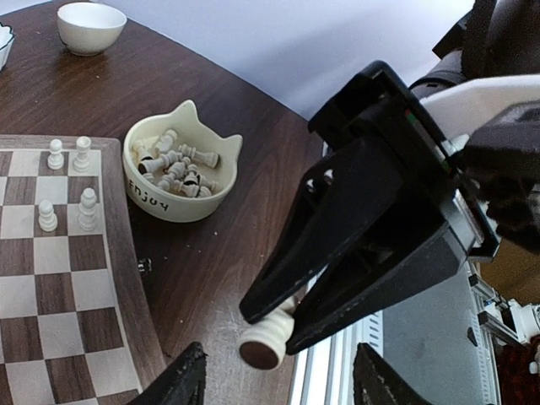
| more remote of the spot at pixel 72,386 and the cat-eared bowl seen at 181,202 | cat-eared bowl seen at 181,202 |
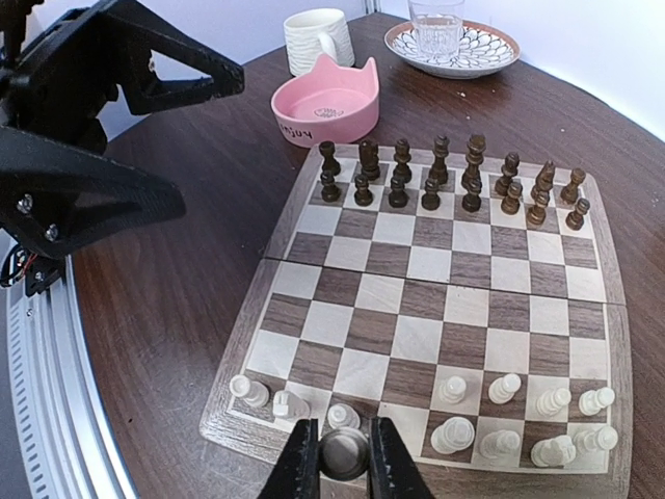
| more remote of the pink cat-ear bowl seen at 324,104 and the spot at pixel 483,368 | pink cat-ear bowl seen at 324,104 |
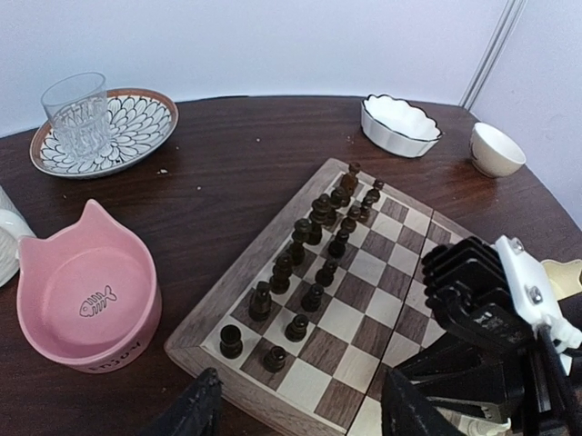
| more remote of the spot at pixel 245,35 and the patterned plate seen at 136,136 | spot at pixel 245,35 |
